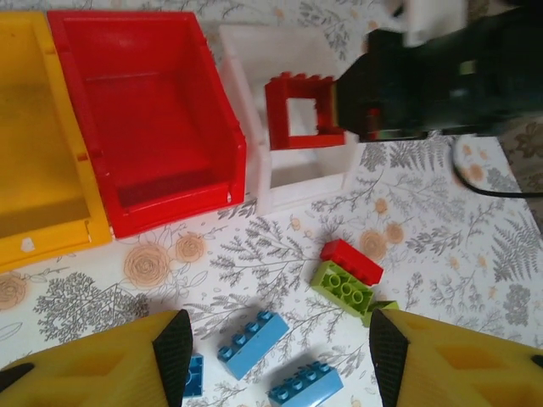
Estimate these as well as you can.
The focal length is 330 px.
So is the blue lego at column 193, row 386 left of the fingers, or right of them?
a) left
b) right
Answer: a)
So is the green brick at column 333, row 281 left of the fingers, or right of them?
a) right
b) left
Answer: a)
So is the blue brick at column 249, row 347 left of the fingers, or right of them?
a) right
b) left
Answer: b)
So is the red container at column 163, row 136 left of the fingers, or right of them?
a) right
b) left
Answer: b)
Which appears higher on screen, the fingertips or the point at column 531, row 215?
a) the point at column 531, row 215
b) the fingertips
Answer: a)
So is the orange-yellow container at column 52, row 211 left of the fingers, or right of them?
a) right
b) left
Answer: b)
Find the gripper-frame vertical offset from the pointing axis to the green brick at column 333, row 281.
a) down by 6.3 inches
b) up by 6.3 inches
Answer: a)
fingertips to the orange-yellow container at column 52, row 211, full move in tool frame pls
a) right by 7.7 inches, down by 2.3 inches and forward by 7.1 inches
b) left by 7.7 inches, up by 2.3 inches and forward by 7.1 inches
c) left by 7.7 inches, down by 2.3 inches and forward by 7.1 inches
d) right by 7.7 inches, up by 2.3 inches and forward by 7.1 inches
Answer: c)
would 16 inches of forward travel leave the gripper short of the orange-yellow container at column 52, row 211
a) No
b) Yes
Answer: a)
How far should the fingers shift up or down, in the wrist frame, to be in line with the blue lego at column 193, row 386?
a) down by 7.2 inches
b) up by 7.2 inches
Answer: a)
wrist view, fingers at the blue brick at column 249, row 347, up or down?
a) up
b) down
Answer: b)
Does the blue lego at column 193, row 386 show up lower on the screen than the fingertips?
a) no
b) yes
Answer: b)
